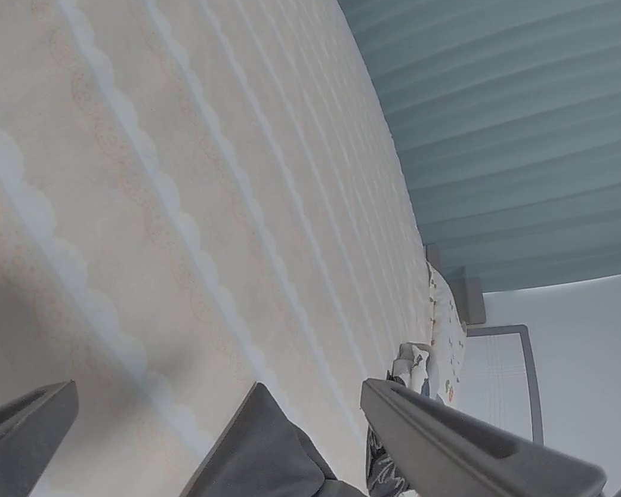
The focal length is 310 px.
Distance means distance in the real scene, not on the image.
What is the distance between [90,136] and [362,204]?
0.486m

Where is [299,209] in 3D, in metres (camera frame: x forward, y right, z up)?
(0.326, -0.011, 0.040)

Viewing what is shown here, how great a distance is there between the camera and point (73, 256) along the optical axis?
11.3 centimetres

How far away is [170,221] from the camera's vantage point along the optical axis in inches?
6.72

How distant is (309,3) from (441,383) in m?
1.087

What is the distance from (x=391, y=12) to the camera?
3.791 feet

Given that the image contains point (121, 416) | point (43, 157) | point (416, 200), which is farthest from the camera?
point (416, 200)

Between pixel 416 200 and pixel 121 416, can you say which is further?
pixel 416 200

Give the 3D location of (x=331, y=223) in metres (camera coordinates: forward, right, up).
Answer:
(0.408, 0.028, 0.032)

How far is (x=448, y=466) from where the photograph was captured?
0.198ft

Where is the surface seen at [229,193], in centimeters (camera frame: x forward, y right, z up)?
(22.6, -5.9, 4.2)

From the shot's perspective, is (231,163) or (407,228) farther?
(407,228)

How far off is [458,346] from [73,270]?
4.964ft

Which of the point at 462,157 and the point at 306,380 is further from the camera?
the point at 462,157

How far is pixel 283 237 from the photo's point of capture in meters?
0.288

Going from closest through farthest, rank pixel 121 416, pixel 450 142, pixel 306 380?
pixel 121 416
pixel 306 380
pixel 450 142

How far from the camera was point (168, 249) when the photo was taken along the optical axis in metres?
0.167

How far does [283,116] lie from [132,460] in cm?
33.7

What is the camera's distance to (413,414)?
7.5cm

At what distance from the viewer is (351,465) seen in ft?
1.307

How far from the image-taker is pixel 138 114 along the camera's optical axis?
155 millimetres

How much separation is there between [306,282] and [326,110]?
296mm

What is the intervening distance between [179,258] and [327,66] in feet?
1.714
